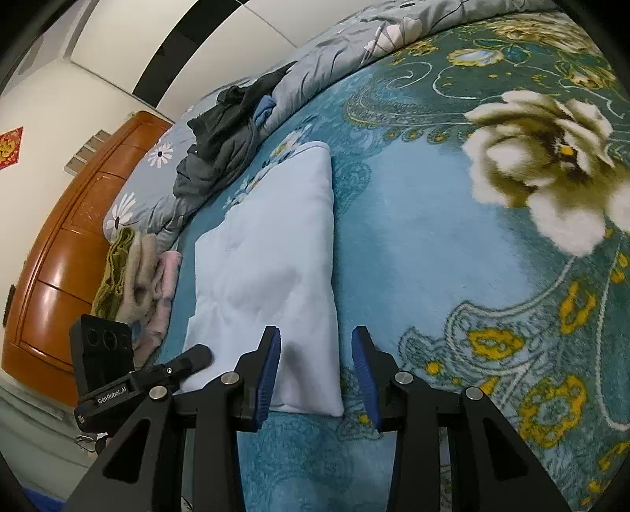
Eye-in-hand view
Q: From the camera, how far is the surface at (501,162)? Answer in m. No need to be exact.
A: 0.11 m
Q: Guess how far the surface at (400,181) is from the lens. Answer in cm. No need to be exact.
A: 17 cm
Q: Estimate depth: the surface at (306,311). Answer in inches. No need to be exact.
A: 6 in
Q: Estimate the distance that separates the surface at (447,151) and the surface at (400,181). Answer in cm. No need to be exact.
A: 5 cm
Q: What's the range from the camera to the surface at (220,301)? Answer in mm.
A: 203 mm
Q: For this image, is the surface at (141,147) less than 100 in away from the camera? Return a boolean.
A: True
